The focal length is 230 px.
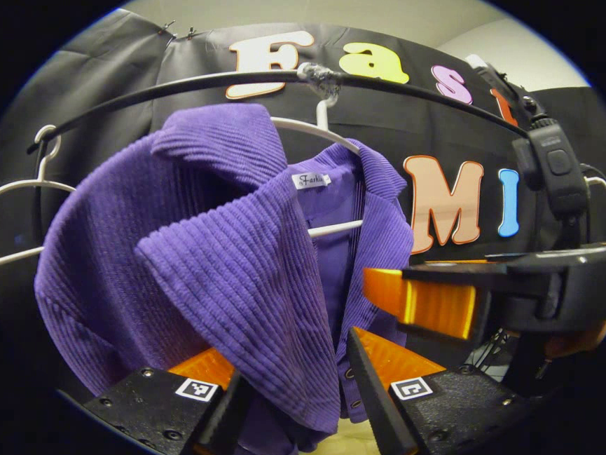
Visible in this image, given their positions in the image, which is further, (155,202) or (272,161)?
(272,161)

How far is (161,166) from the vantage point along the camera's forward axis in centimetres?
7.0

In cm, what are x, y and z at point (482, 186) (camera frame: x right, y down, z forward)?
(57.2, -15.1, 53.6)

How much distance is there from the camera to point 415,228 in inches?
21.24

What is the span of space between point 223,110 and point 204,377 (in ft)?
0.45

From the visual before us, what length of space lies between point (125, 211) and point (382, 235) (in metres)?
0.20

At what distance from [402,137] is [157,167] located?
2.012 ft

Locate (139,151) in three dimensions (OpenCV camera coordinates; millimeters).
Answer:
(-65, -34, 66)

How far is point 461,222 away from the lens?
549 millimetres

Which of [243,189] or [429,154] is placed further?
[429,154]

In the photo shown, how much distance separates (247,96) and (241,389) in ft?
2.17

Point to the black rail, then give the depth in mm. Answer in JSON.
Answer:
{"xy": [193, 84], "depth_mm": 149}

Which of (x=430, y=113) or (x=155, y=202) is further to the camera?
(x=430, y=113)

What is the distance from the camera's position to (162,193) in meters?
0.07

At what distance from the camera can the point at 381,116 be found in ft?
1.70

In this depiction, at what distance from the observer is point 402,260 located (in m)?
0.19

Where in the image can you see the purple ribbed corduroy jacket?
[221,266]

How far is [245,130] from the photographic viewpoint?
92mm

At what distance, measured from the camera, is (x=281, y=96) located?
505mm
